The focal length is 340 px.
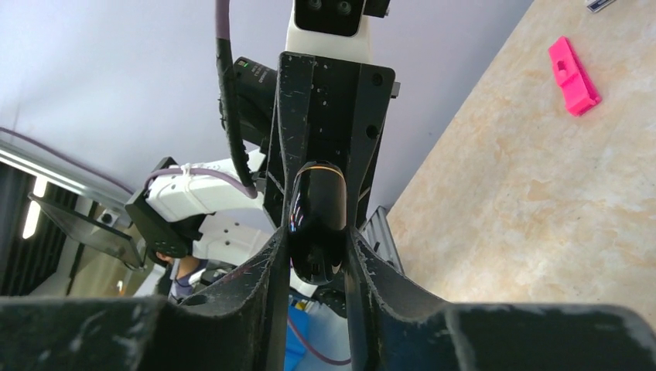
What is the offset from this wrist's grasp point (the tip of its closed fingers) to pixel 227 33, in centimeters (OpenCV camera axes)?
(-4.7, -9.8, 1.8)

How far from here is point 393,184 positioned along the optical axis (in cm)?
81.9

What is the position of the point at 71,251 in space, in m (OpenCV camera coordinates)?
(-3.108, 0.773, 4.003)

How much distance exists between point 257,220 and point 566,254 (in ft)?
2.156

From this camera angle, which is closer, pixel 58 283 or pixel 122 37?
pixel 122 37

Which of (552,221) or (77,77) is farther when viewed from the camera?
(77,77)

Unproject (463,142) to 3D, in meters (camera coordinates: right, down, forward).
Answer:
(0.246, -0.082, 0.606)

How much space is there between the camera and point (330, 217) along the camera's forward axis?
0.429 feet

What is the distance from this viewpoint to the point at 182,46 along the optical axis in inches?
26.66

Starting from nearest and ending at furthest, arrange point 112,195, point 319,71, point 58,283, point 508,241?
point 319,71 → point 508,241 → point 112,195 → point 58,283

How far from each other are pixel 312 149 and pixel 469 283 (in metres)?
0.331

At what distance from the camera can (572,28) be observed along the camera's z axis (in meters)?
0.468

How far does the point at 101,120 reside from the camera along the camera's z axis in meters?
0.742

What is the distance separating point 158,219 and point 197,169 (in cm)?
9.6

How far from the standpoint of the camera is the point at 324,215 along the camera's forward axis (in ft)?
0.426

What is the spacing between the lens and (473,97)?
645 millimetres

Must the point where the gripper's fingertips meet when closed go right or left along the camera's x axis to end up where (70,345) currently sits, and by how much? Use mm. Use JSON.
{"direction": "left", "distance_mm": 20}

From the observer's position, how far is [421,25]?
671 mm

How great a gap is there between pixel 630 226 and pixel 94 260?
4.946m

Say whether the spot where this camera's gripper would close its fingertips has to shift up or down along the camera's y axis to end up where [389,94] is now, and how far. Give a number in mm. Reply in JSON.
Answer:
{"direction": "up", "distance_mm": 76}

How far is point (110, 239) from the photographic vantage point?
2.453ft

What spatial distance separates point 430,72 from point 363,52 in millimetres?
552

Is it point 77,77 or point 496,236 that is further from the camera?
point 77,77

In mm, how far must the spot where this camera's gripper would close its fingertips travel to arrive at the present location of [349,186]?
39

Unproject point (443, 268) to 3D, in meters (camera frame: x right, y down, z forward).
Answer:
(0.172, 0.120, 0.496)

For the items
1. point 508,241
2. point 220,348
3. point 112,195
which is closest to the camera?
point 220,348

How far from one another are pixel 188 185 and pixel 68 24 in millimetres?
540
